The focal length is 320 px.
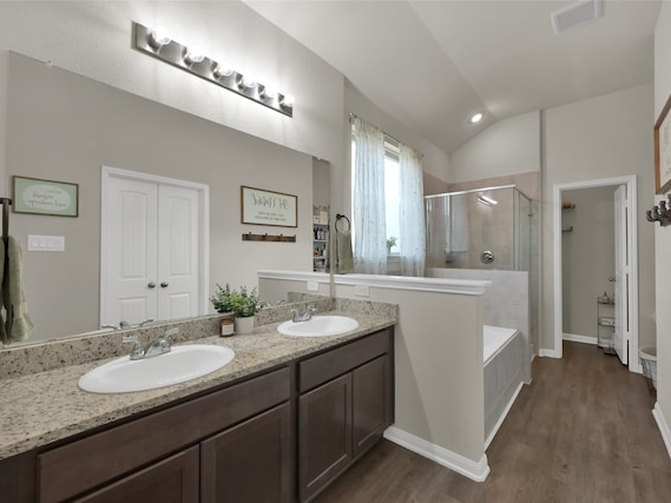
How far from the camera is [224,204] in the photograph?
5.69 feet

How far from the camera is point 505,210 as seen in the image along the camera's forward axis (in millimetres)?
3511

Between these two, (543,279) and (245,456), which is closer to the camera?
(245,456)

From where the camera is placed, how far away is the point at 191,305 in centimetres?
161

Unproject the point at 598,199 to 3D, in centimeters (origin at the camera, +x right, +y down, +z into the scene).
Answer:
(352, -69, 422)

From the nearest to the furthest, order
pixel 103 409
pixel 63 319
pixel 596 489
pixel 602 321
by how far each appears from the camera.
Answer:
pixel 103 409, pixel 63 319, pixel 596 489, pixel 602 321

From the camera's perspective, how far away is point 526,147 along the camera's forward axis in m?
3.93

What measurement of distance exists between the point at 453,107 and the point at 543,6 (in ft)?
4.35

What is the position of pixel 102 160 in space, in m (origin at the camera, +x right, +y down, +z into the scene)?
(-0.94, -0.37, 1.32)

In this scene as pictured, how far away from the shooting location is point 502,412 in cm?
242

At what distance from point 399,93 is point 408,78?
0.56 ft

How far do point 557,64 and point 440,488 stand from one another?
12.0ft

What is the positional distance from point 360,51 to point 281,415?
2611mm

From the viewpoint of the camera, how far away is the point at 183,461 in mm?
1063

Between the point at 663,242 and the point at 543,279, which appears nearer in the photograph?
the point at 663,242

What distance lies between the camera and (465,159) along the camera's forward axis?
4.48m

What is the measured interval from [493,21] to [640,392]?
337 cm

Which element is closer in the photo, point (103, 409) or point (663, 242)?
point (103, 409)

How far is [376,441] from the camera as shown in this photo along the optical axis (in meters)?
2.00

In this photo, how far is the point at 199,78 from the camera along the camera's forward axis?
176 cm

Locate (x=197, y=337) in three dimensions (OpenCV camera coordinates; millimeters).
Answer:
(-680, 425, 1604)

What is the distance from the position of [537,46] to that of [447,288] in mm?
2429

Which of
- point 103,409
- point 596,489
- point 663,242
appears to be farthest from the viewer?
point 663,242
